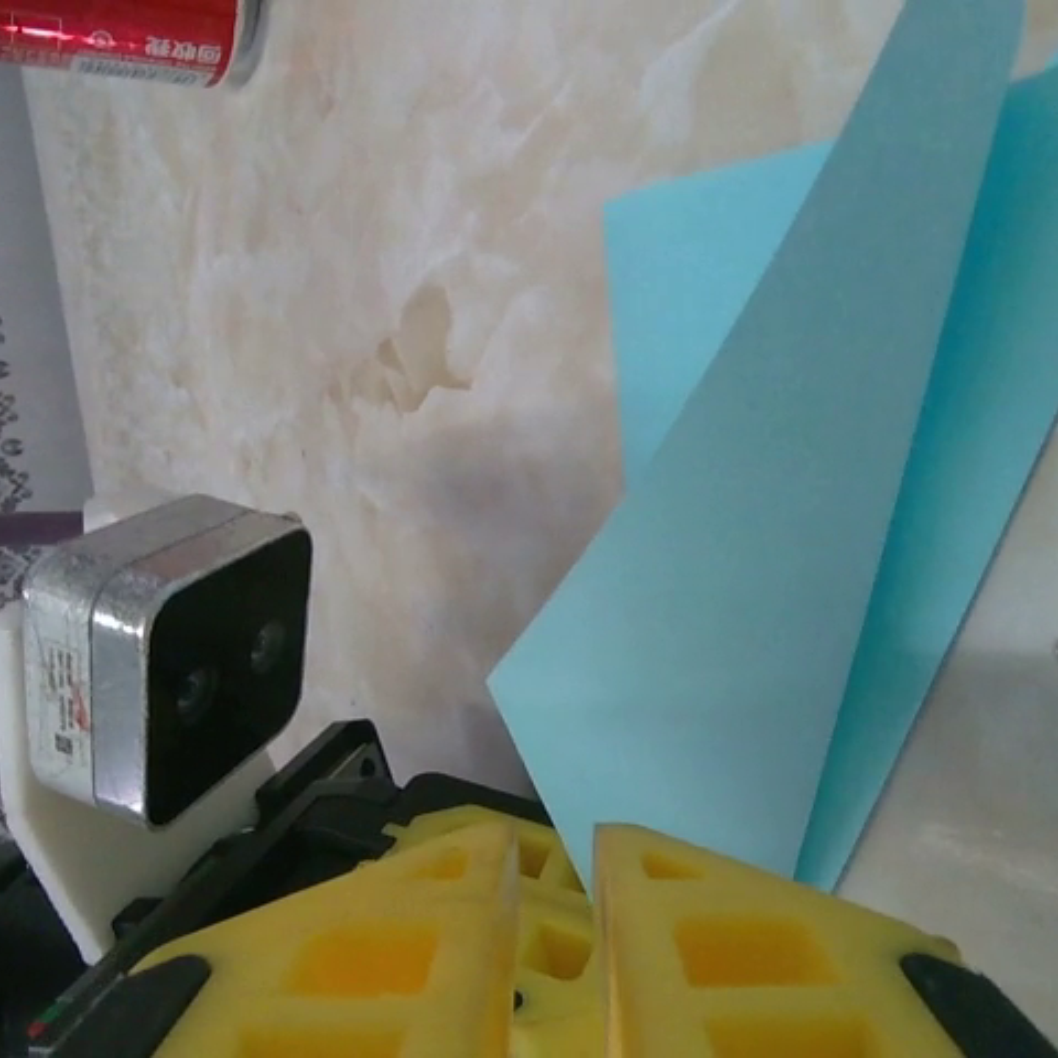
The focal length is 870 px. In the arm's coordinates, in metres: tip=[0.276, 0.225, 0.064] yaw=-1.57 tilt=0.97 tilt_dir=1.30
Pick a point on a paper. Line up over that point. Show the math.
Paper: pixel (787, 285)
Where the gripper would land: (842, 743)
Gap right in the image ≈ -0.005 m
Gap up in the image ≈ 0.062 m
Image right, in the arm's axes = (cos(yaw), sin(yaw)) = (cos(-1.57), sin(-1.57)) = (0.001, -1.000)
Image up, in the arm's axes = (-sin(yaw), cos(yaw)) = (1.000, 0.001)
Move = gap right × image right + gap up × image up = -0.005 × (0.001, -1.000) + 0.062 × (1.000, 0.001) = (0.062, 0.005) m
New position = tip + move = (0.276, 0.225) + (0.062, 0.005) = (0.338, 0.230) m
Distance to move = √(0.062² + 0.005²) = 0.062 m
Lined up before moving (within 0.02 m)? 0.062 ≥ 0.02, so no
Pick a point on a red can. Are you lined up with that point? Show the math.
Red can: pixel (170, 42)
Where the gripper would land: (842, 743)
Gap right in the image ≈ -0.216 m
Gap up in the image ≈ 0.139 m
Image right, in the arm's axes = (cos(yaw), sin(yaw)) = (cos(-1.57), sin(-1.57)) = (0.001, -1.000)
Image up, in the arm's axes = (-sin(yaw), cos(yaw)) = (1.000, 0.001)
Move = gap right × image right + gap up × image up = -0.216 × (0.001, -1.000) + 0.139 × (1.000, 0.001) = (0.139, 0.216) m
New position = tip + move = (0.276, 0.225) + (0.139, 0.216) = (0.415, 0.441) m
Distance to move = √(0.139² + 0.216²) = 0.257 m
Lined up (within 0.02 m)? 0.257 ≥ 0.02, so no
